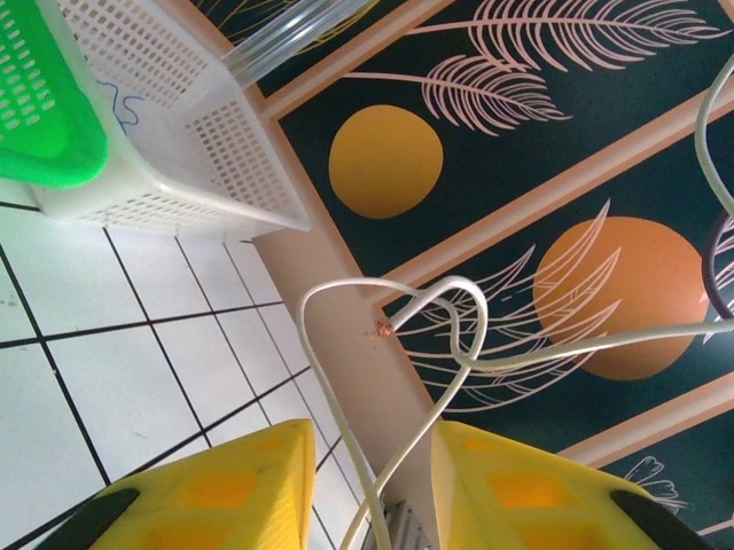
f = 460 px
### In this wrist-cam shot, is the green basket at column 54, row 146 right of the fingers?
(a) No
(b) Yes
a

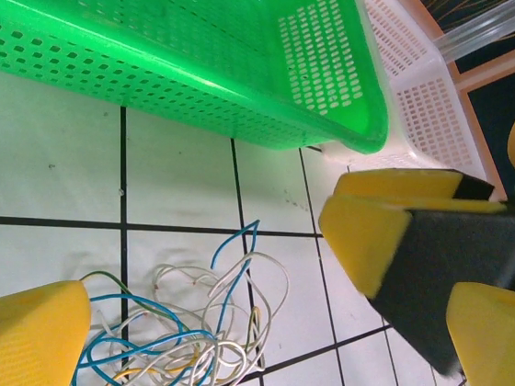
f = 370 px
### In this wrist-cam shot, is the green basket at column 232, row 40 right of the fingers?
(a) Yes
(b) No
b

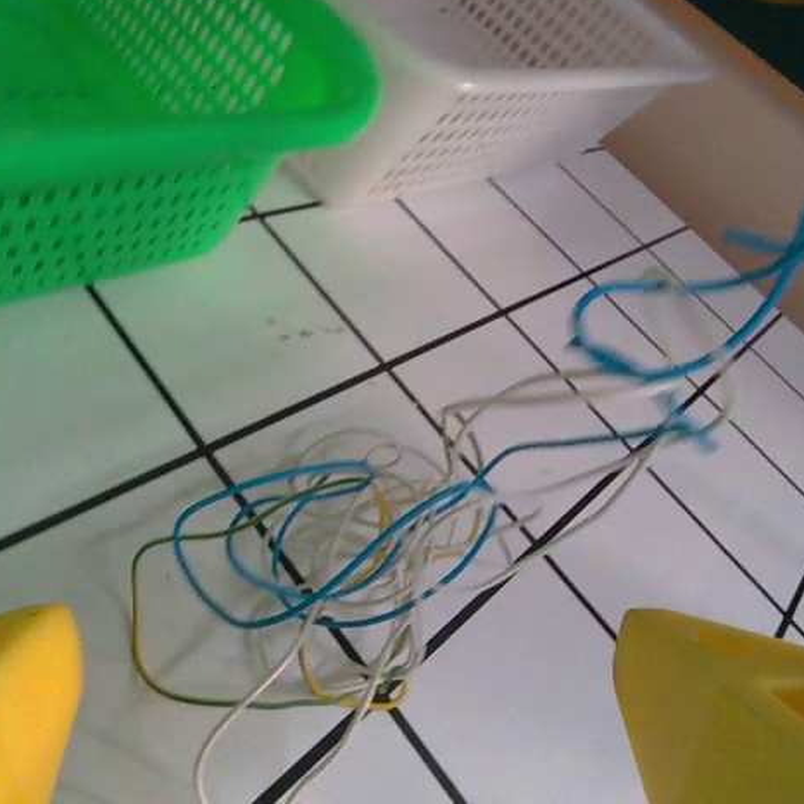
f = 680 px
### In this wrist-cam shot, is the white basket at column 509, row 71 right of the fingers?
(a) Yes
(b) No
a

